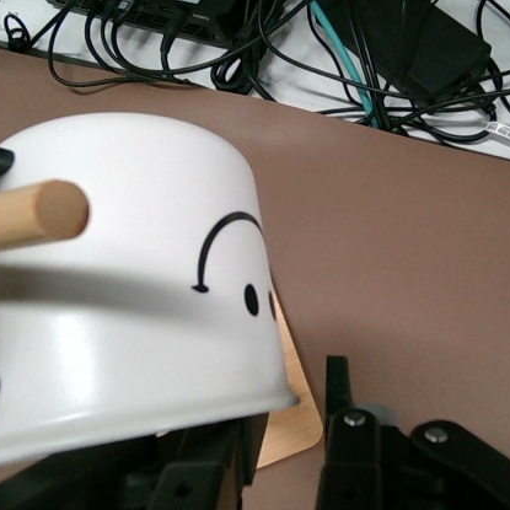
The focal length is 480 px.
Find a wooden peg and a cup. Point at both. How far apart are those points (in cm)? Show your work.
Wooden peg: pixel (14, 219), depth ≈ 7.2 cm
Cup: pixel (113, 290), depth ≈ 10.6 cm
Difference in the image plane ≈ 1.6 cm
Depth difference = 10.6 - 7.2 = 3.4 cm
Straight-line distance = sqrt(difference in the image plane^2 + depth difference^2) = sqrt(1.6^2 + 3.4^2) = 3.8 cm
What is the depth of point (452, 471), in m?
0.099
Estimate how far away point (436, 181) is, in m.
0.434
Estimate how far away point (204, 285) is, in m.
0.118
